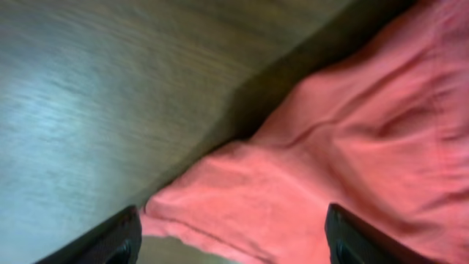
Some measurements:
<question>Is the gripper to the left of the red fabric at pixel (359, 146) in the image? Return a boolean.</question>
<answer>True</answer>
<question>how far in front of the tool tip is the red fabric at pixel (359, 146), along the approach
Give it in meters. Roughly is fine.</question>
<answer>0.04</answer>
